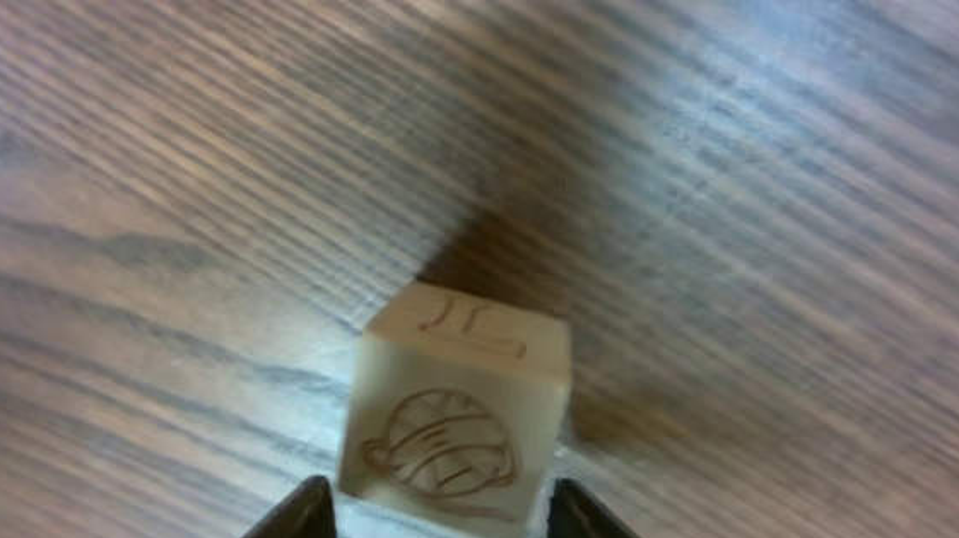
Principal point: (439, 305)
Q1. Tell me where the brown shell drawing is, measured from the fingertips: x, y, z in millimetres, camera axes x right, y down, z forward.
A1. (1, -13, -11)

